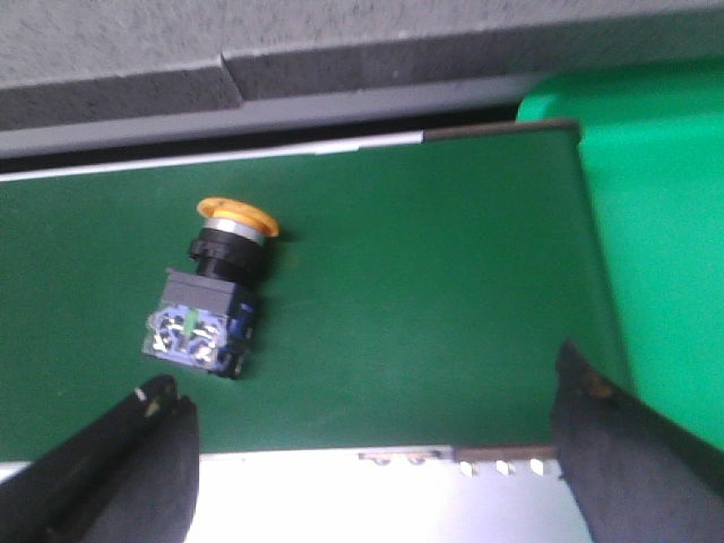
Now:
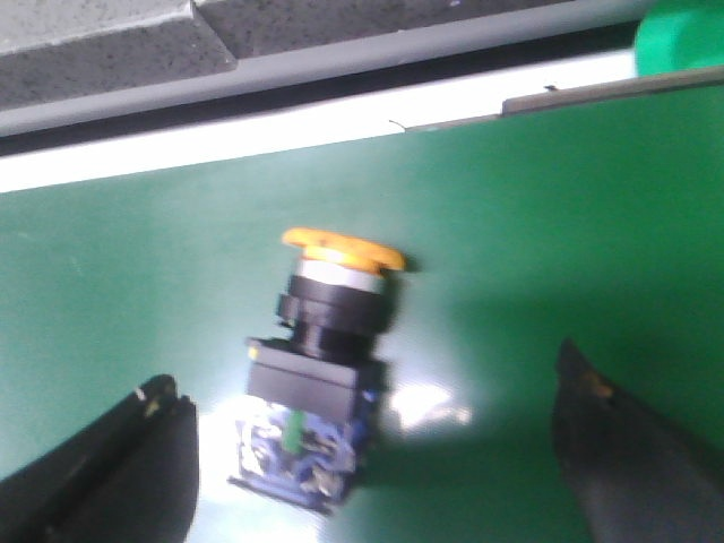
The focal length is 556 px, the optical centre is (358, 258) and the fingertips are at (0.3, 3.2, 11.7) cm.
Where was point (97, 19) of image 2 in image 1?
[154, 62]
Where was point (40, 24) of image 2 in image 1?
[112, 62]
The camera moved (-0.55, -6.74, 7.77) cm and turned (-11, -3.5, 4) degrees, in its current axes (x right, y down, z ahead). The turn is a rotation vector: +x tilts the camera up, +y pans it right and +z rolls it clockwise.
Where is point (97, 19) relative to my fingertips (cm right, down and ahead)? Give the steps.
Match in image 1: (154, 62)
Lens distortion: small
Without the rotation = (154, 62) rotated by (11, 3.5, -4) degrees = (158, -47)
Disparity in y = -47 - 19 = -66 px
Pixels from centre = -47 - 258 = -305 px
Depth = (focal length * move down - pixels from centre * move ahead) / disparity = (556 * (-6.74) - (-305) * 7.77) / (-66) = (-3747.44 - (-2369.85)) / (-66) = -1377.59 / (-66) = 20.9 cm
Right of the camera = (x - centre x) * depth / focal length = (97 - 358) * 20.9 / 556 = -9.8 cm
Down from the camera = (y - centre y) * depth / focal length = (19 - 258) * 20.9 / 556 = -9.0 cm
Offset = (right, down, depth) - fingertips = (-9.8, -9.0, 20.9) - (0.3, 3.2, 11.7) = (-10.1, -12.2, 9.2) cm
Between the fingers? no
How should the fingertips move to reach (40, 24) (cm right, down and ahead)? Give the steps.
Match in image 1: (112, 62)
Lens distortion: small
Without the rotation = (112, 62) rotated by (11, 3.5, -4) degrees = (114, -43)
Disparity in x = 114 - 40 = 74 px
Pixels from centre = 114 - 358 = -244 px
Depth = (focal length * move right - pixels from centre * move ahead) / disparity = (556 * (-0.55) - (-244) * 7.77) / 74 = (-305.8 - (-1895.88)) / 74 = 1590.08 / 74 = 21.5 cm
Right of the camera = (x - centre x) * depth / focal length = (40 - 358) * 21.5 / 556 = -12.3 cm
Down from the camera = (y - centre y) * depth / focal length = (24 - 258) * 21.5 / 556 = -9.0 cm
Offset = (right, down, depth) - fingertips = (-12.3, -9.0, 21.5) - (0.3, 3.2, 11.7) = (-12.6, -12.2, 9.8) cm
Between the fingers? no
